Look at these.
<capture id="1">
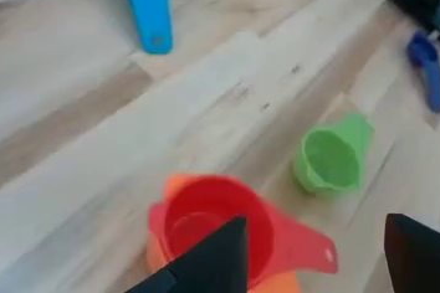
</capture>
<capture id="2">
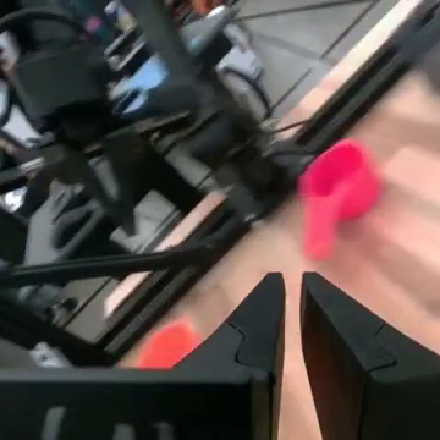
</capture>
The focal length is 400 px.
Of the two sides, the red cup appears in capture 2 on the right.
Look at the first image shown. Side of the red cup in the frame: right.
